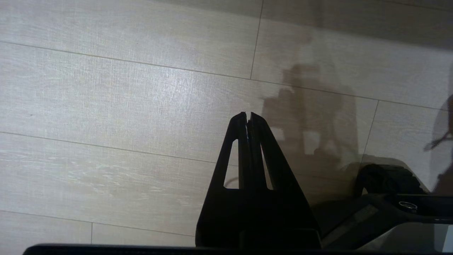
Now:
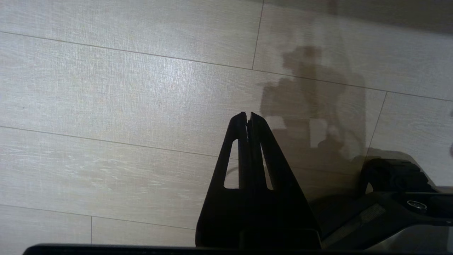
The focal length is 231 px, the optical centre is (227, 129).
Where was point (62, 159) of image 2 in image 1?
[66, 165]
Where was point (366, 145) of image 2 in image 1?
[361, 152]
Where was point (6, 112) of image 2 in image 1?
[14, 119]
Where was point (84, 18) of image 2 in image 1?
[93, 32]
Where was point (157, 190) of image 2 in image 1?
[158, 196]
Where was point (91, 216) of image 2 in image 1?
[92, 223]
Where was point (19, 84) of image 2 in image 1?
[28, 92]
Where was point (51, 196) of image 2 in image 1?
[53, 202]
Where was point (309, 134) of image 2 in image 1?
[306, 141]
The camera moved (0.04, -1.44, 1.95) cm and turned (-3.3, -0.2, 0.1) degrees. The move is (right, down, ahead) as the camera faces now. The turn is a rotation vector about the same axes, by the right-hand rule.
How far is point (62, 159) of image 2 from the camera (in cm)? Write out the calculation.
Match in image 1: (66, 165)
Lens distortion: small
Corrected for the turn = (66, 165) rotated by (3.3, 0.2, -0.1) degrees = (68, 152)
Shift in y = 152 - 159 = -7 px, too small to triangulate
Depth ≈ 52.1 cm
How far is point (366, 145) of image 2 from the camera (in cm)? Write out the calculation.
Match in image 1: (361, 152)
Lens distortion: small
Corrected for the turn = (361, 152) rotated by (3.3, 0.2, -0.1) degrees = (362, 138)
Shift in y = 138 - 145 = -7 px, too small to triangulate
Depth ≈ 50.9 cm
